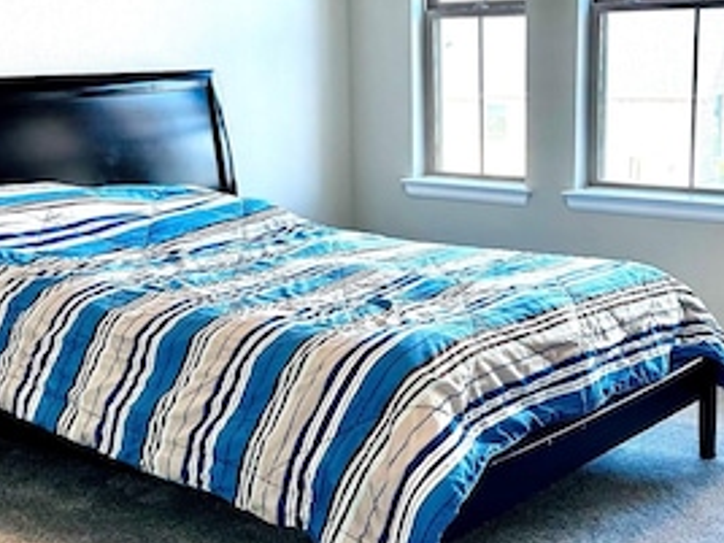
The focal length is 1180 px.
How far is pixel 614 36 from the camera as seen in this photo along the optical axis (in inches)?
173

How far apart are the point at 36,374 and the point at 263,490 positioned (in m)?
0.81

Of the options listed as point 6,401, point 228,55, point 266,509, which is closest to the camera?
point 266,509

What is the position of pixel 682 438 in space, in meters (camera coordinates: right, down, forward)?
(0.96, 0.50, 3.49)

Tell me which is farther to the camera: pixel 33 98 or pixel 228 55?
pixel 228 55

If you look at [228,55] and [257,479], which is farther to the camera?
[228,55]

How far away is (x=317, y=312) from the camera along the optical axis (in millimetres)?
2738

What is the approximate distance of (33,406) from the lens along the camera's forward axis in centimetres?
297

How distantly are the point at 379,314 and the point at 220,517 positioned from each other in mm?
716

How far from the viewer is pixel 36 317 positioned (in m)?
3.01

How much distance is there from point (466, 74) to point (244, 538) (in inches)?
101

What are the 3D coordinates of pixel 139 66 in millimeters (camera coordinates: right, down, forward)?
(-797, -737, 4245)

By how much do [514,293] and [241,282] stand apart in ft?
2.33

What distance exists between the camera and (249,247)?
3.55 m

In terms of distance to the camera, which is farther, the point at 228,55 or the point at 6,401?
the point at 228,55

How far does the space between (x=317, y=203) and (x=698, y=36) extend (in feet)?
5.70

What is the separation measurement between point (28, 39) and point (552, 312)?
2.09 metres

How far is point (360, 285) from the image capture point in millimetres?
3012

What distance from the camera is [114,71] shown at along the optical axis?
13.6ft

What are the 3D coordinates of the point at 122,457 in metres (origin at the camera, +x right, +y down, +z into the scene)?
(-0.55, 0.43, 2.75)

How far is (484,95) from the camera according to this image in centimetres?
479

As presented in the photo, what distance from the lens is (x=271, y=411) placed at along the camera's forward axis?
249 centimetres

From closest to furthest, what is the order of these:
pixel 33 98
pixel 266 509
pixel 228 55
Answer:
pixel 266 509, pixel 33 98, pixel 228 55
